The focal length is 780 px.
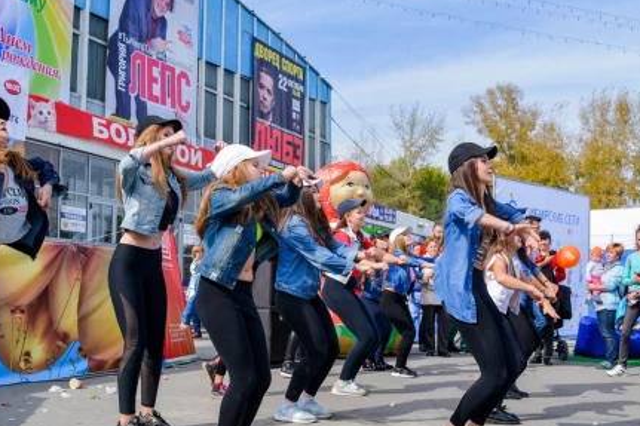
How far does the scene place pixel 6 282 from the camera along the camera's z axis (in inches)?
304

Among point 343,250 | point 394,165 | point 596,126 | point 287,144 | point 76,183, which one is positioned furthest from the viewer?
point 394,165

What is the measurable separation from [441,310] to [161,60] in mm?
14730

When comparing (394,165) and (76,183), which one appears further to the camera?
(394,165)

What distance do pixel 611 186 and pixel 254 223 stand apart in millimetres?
39199

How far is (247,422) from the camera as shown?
4.35 m

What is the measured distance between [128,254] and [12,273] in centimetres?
322

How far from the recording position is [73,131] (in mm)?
13179

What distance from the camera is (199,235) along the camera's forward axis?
4.74 m

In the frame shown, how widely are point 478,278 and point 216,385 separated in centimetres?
324

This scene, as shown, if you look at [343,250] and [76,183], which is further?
[76,183]

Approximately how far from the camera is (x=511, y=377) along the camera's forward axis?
5048 mm

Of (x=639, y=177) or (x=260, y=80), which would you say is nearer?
(x=260, y=80)

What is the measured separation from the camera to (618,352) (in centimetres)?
1164

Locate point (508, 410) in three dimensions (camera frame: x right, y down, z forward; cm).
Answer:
(178, 186, 729)

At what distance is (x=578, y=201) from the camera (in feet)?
56.0

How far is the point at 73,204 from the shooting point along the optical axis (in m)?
18.1

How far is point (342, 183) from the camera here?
38.8 ft

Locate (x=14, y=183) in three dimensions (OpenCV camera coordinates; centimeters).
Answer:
(-168, -16, 422)

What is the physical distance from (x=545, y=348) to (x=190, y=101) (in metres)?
16.6

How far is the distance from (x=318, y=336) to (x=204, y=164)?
8.73 metres

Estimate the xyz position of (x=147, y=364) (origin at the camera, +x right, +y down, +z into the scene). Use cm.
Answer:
(-120, 106, 536)

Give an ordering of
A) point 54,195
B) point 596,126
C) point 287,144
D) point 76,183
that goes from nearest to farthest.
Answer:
point 54,195
point 76,183
point 287,144
point 596,126
